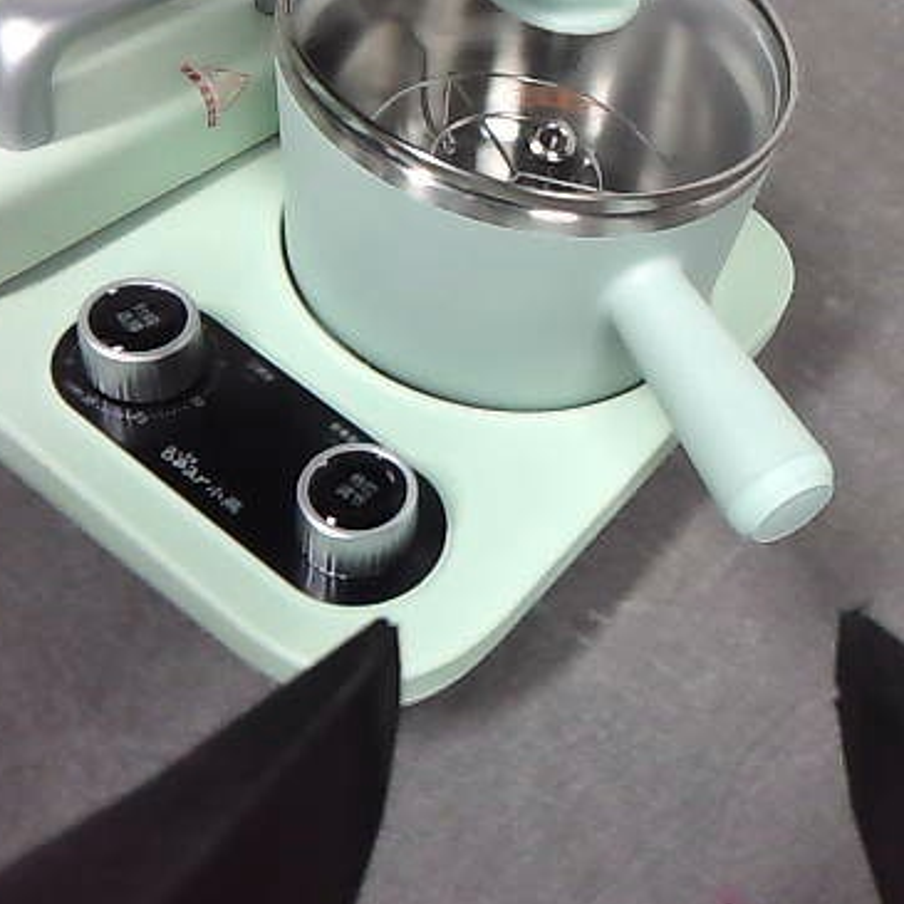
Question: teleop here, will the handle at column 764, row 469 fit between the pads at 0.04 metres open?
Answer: yes

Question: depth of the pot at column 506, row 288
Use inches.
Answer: 12.5

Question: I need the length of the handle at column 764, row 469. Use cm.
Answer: 8.7

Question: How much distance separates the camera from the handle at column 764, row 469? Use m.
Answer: 0.285

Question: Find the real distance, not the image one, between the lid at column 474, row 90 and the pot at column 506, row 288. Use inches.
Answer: 4.1

